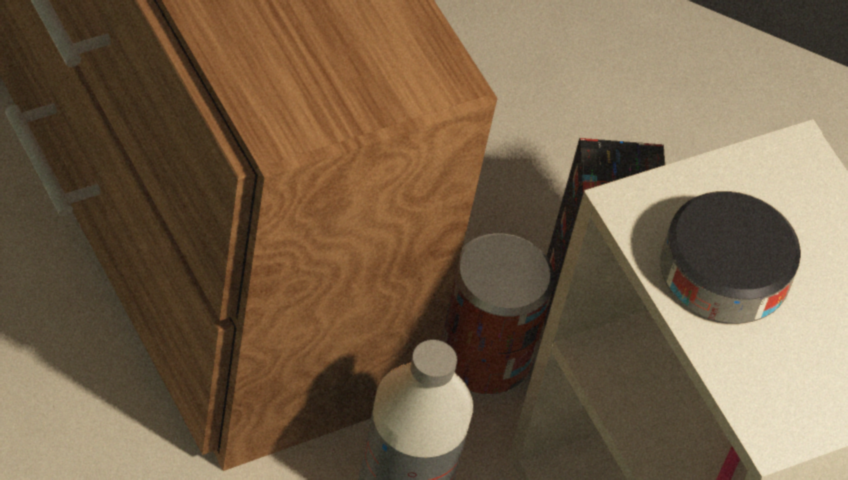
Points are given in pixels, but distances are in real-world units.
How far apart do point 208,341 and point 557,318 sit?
0.787ft

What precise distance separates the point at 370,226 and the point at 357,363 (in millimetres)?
168

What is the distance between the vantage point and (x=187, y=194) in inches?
75.37

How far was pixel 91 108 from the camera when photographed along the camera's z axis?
6.742ft

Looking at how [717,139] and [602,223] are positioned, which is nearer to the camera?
[602,223]

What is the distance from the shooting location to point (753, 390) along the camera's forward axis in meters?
1.782

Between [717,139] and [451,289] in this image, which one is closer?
[451,289]

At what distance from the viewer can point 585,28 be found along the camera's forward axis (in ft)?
7.803

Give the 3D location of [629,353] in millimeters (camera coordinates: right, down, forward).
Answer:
(142, 78, 1977)

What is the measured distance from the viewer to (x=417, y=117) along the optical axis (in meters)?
1.847

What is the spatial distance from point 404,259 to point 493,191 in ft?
1.025

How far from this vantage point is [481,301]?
205.8 cm

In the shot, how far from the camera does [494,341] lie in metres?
2.084

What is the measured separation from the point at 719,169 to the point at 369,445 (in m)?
0.326

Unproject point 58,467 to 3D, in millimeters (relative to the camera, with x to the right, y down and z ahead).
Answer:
(-262, 163, 2057)

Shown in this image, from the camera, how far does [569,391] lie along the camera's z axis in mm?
2045
